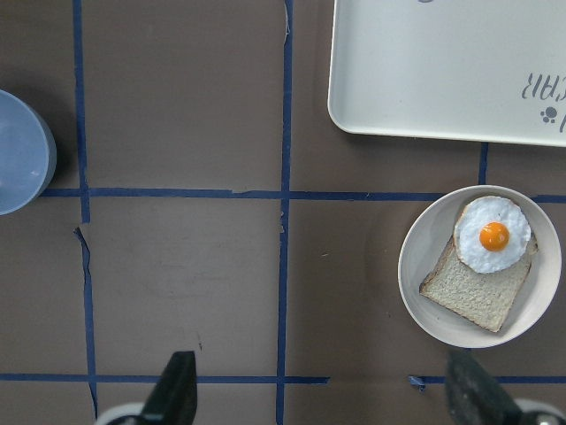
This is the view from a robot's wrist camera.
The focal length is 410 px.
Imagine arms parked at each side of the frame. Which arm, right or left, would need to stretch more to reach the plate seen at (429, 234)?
left
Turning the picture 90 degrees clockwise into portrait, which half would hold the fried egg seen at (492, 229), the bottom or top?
bottom
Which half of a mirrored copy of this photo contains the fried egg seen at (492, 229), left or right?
left
